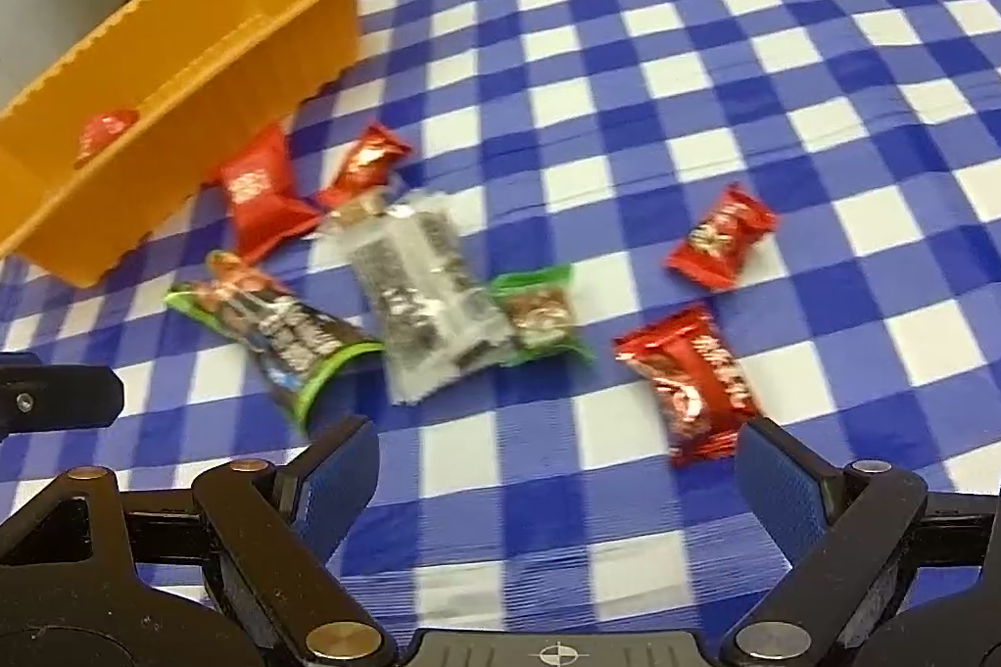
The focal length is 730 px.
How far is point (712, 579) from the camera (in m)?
0.19
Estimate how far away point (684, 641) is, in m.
0.06
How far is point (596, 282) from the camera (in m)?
0.27
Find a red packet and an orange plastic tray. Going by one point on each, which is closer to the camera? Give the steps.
Red packet: pixel (703, 391), depth ~ 21.9 cm
Orange plastic tray: pixel (197, 42), depth ~ 48.1 cm
Depths: 21.9 < 48.1
Answer: red packet
